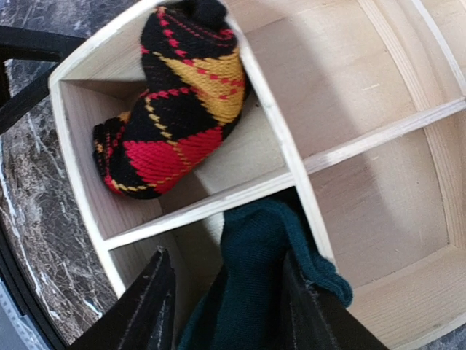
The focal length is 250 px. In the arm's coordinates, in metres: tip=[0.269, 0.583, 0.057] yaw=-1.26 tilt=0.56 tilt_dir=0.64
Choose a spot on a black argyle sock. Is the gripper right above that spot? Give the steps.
Black argyle sock: at (171, 102)
Going straight down, the gripper lands at: (231, 259)
Error right in the picture ≈ -0.022 m
Error up in the picture ≈ 0.055 m
Picture right, in the arm's axes = (cos(yaw), sin(yaw)) = (cos(-1.26), sin(-1.26)) = (0.306, -0.952)
Picture up, in the arm's axes = (-sin(yaw), cos(yaw)) = (0.952, 0.306)
Move = error right × picture right + error up × picture up = -0.022 × (0.306, -0.952) + 0.055 × (0.952, 0.306) = (0.046, 0.038) m
Goal = tip + move = (0.269, 0.583) + (0.046, 0.038) = (0.315, 0.621) m
Distance to move = √(0.046² + 0.038²) = 0.060 m
Lined up (within 0.02 m)? 0.060 ≥ 0.02, so no
